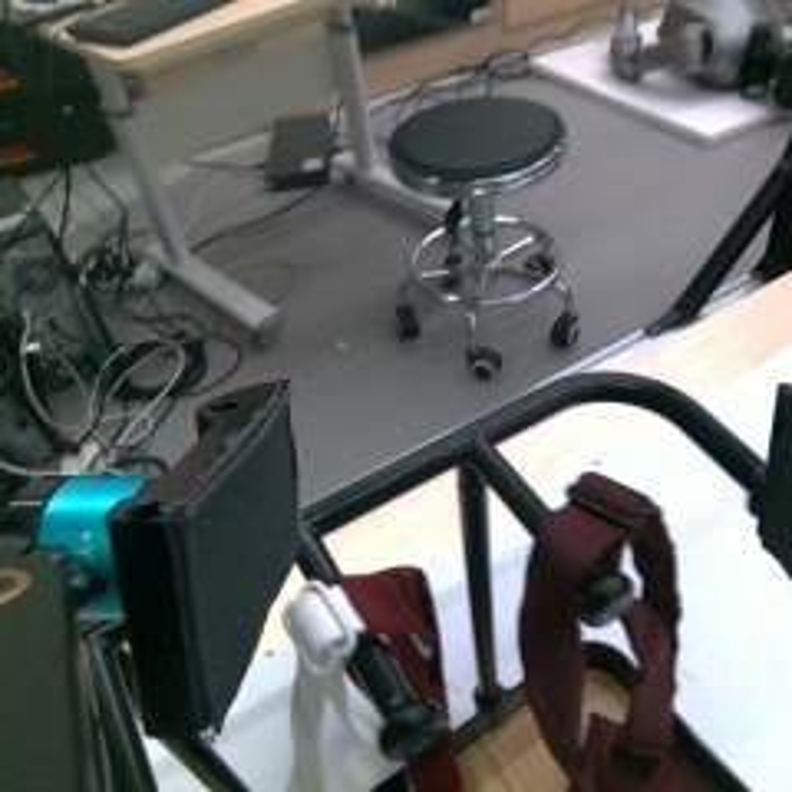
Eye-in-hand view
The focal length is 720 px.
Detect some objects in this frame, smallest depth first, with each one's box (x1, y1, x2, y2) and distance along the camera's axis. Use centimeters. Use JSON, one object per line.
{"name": "black metal frame", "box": [300, 373, 766, 742], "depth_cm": 16.6}
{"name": "black round stool", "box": [389, 96, 581, 380], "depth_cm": 121.4}

